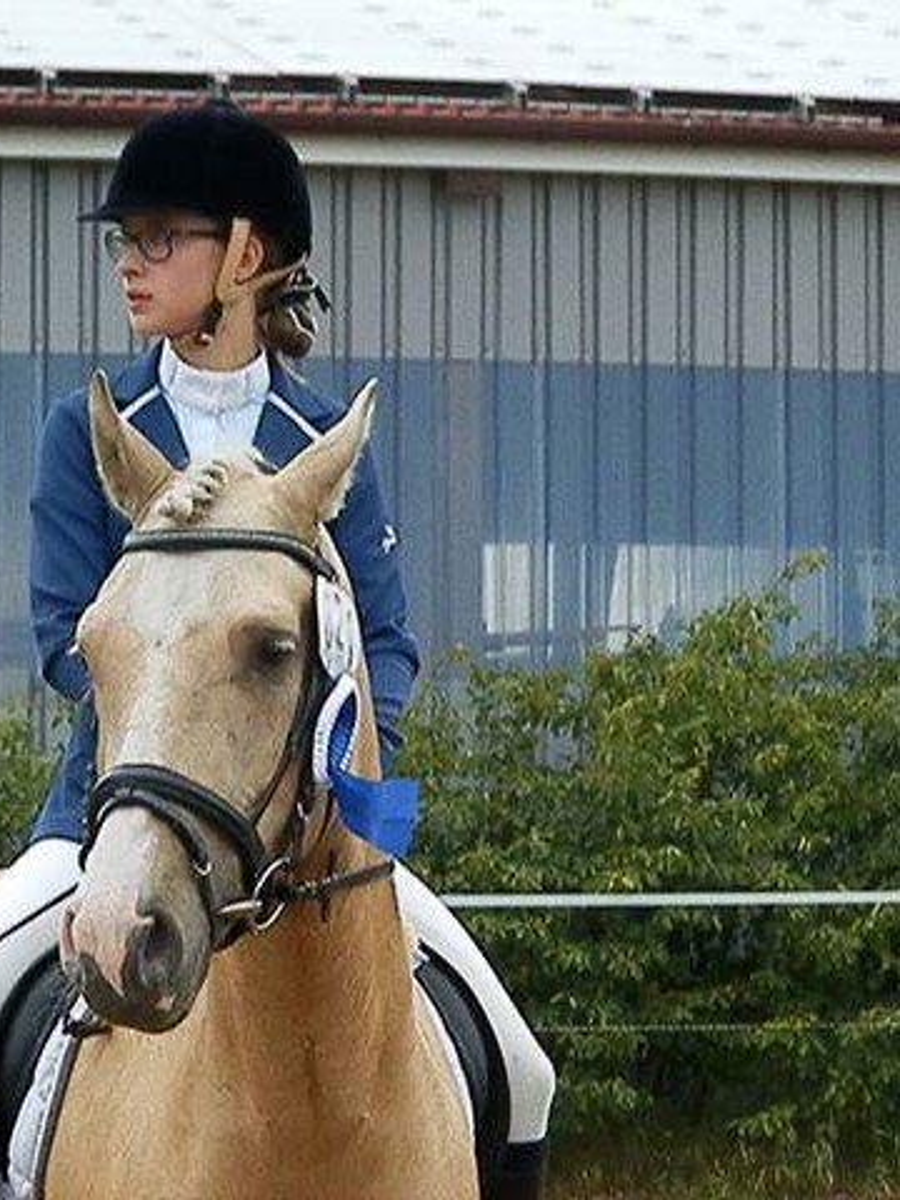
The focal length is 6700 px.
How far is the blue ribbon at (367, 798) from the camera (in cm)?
834.4
